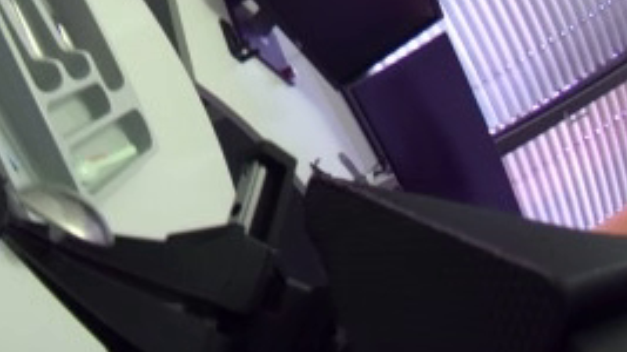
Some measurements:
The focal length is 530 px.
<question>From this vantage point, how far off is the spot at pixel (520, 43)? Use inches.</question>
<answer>94.9</answer>
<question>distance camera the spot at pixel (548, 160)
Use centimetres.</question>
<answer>260.6</answer>
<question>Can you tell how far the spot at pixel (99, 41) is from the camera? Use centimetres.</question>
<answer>62.1</answer>
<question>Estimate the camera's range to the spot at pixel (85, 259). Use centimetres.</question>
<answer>16.0</answer>
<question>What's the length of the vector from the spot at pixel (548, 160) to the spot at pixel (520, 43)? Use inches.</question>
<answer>24.4</answer>
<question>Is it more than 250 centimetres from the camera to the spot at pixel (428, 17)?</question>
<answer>no</answer>
